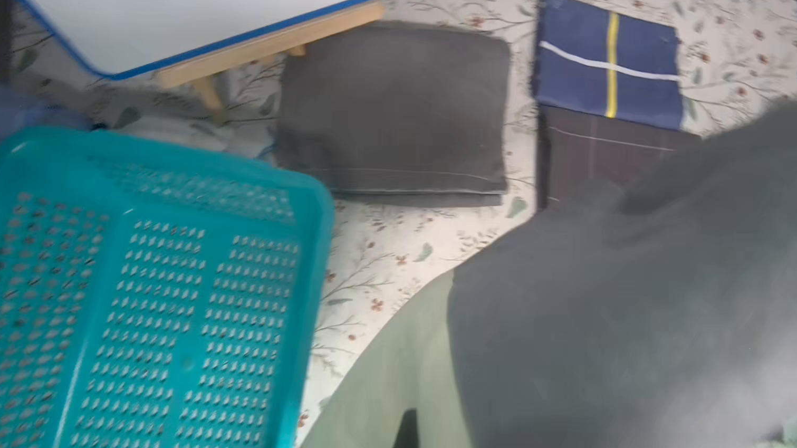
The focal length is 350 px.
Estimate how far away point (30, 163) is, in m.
0.286
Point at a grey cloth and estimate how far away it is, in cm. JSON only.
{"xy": [392, 92], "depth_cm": 39.6}
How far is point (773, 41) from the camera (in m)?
0.559
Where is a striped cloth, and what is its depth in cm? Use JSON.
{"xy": [606, 70], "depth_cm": 47.7}
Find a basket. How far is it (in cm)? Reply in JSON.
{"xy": [121, 321], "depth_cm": 35.7}
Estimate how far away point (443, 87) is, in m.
0.405
